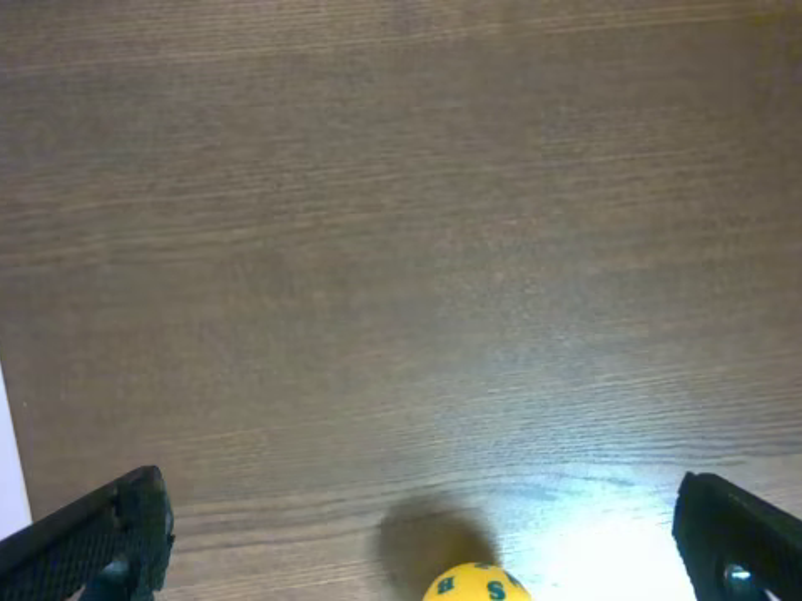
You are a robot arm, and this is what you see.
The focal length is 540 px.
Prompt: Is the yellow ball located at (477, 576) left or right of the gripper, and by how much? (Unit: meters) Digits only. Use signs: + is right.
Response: +0.025

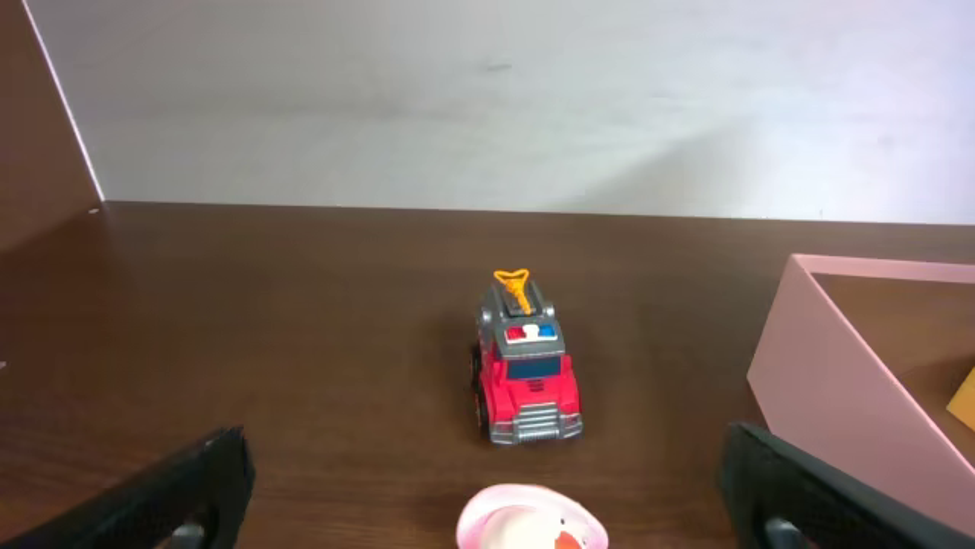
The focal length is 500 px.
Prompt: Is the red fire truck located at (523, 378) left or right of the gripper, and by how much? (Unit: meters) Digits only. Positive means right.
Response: +0.021

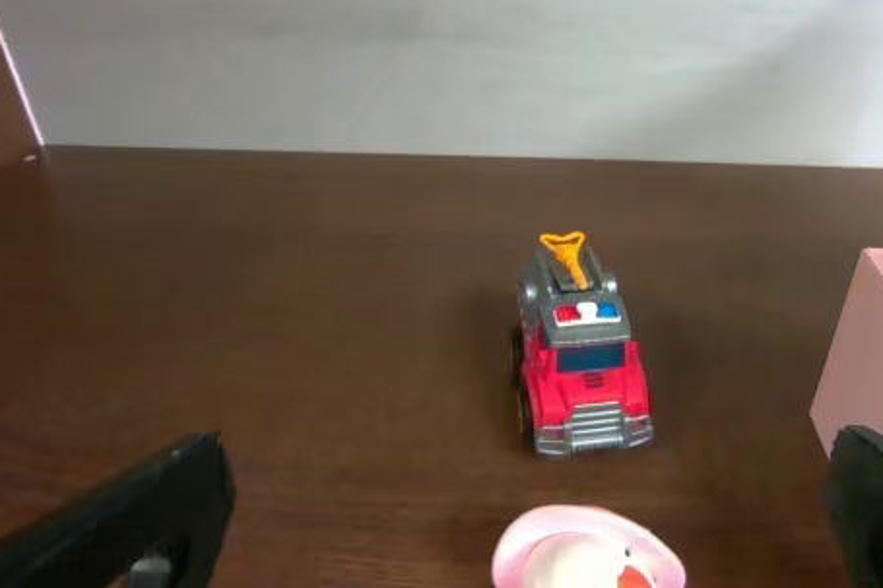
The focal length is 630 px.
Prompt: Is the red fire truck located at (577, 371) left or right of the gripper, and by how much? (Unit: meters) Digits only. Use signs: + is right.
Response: +0.021

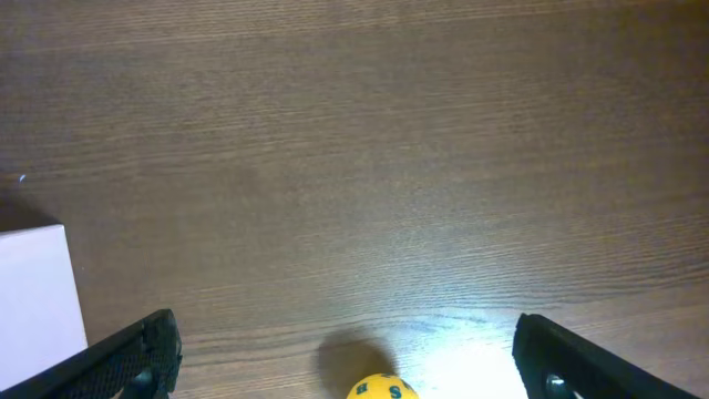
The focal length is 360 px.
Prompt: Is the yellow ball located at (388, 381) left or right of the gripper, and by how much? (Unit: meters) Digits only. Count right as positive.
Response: +0.029

